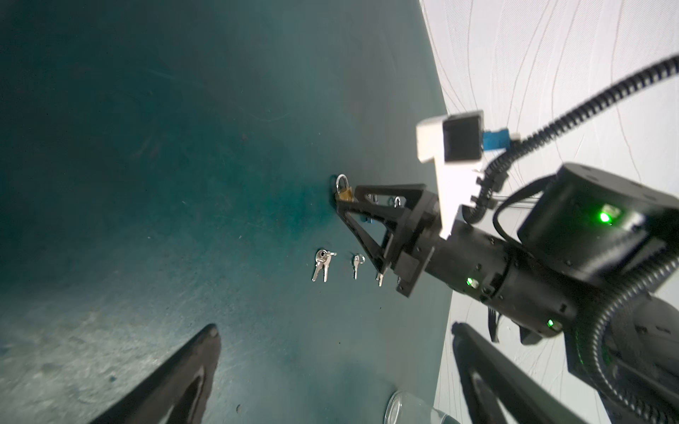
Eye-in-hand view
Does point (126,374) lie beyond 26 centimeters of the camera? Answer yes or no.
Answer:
no
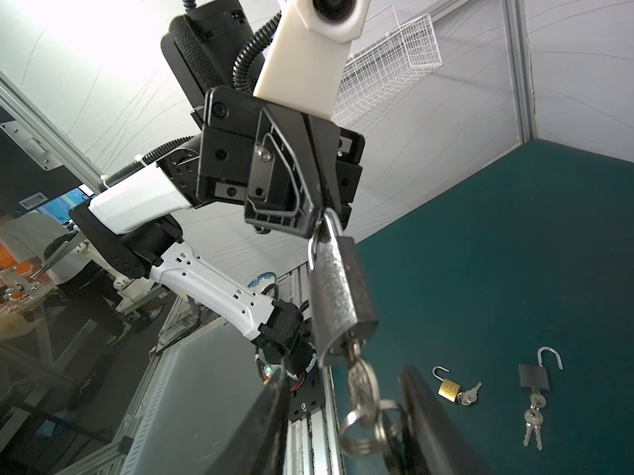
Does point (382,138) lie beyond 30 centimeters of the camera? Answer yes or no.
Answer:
yes
